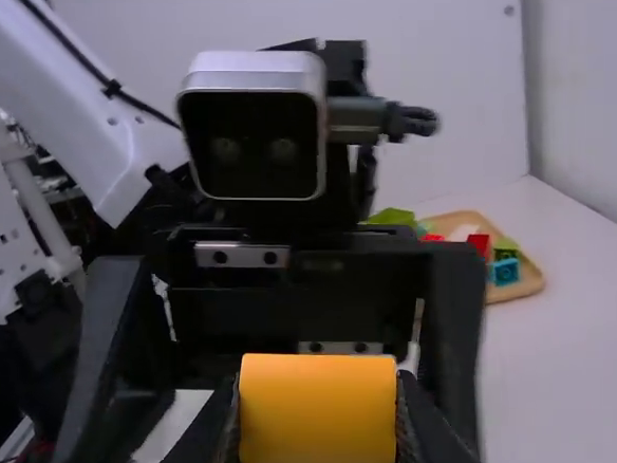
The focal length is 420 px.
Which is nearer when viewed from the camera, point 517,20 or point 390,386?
point 390,386

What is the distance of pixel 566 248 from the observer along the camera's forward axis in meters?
0.56

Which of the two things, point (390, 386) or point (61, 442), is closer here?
point (390, 386)

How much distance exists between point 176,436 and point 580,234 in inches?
23.24

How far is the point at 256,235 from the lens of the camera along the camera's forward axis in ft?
0.53

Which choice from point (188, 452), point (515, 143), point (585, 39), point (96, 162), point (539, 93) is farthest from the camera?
point (515, 143)

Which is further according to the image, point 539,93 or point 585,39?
point 539,93

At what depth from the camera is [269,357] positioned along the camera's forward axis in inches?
3.32

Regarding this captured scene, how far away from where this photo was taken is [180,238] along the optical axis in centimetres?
16.4

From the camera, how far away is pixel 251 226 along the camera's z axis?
0.538 ft

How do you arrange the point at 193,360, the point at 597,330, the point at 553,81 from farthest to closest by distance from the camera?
the point at 553,81 > the point at 597,330 > the point at 193,360

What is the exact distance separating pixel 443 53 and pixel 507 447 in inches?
24.24

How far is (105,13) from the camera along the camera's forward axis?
2.203ft

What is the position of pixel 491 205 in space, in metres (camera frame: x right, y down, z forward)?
(0.331, -0.047, 0.742)

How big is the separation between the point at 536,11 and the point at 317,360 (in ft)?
2.64

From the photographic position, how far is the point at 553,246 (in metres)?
0.57

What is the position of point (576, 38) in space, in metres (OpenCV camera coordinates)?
(0.394, -0.283, 0.604)

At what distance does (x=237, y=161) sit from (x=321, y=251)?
4.6 centimetres

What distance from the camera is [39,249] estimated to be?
1.201 feet

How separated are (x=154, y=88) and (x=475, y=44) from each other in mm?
553

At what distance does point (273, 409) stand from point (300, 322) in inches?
3.33

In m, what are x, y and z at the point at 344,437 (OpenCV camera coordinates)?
(0.007, 0.039, 0.078)

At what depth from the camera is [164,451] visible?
41.9 cm
